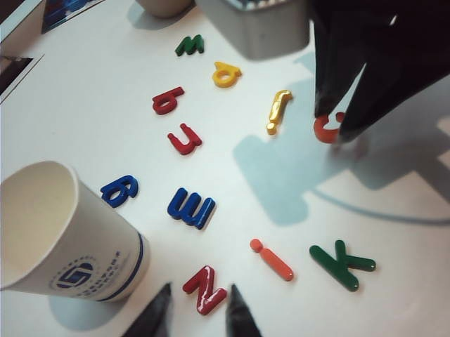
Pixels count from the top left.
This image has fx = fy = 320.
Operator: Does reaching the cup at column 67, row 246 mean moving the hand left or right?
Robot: To bring the tool in line with the cup at column 67, row 246, nudge it left.
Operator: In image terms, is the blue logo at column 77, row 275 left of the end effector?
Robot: Yes.
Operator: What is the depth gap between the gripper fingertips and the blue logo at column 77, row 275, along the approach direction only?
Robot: Along the gripper's pointing direction, the blue logo at column 77, row 275 lies ahead of the fingertips by 2.2 in.
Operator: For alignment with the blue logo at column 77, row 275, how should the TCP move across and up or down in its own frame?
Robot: The in-plane displacement from the gripper axis to the blue logo at column 77, row 275 amounts to 2.8 in left and 2.0 in down.
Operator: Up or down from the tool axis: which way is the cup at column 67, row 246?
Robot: In the tool frame, pointing straight at the cup at column 67, row 246 requires the gripper to move down.
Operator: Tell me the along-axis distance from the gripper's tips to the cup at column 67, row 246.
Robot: Counting only the direction the gripper points, the cup at column 67, row 246 is ahead of the jaw tips by 2.0 in.
